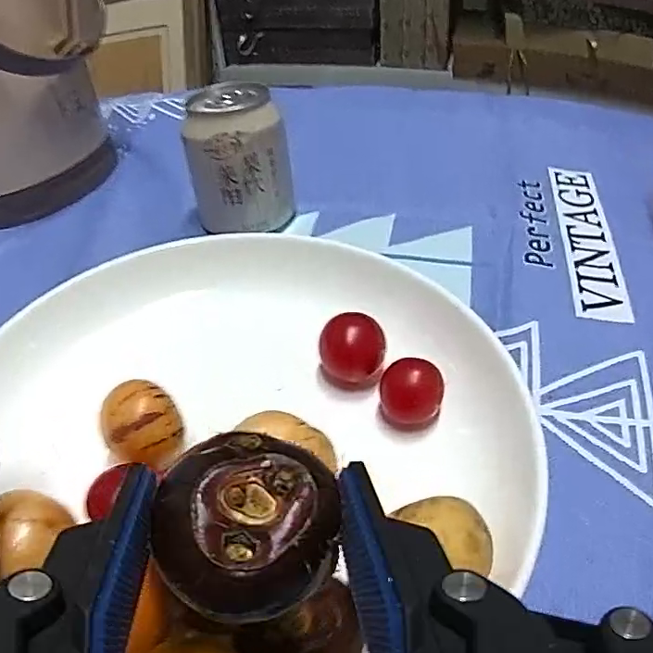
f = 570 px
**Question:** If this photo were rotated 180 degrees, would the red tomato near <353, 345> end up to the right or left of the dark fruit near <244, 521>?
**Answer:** Left.

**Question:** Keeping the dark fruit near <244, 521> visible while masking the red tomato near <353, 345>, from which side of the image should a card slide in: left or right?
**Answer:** Right.

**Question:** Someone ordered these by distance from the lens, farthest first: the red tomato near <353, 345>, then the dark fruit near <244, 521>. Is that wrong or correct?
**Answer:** Correct.

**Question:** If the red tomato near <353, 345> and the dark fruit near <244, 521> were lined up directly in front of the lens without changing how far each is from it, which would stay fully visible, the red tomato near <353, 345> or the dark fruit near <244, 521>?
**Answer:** The dark fruit.

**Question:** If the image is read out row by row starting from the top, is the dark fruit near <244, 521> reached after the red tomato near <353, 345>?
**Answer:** Yes.

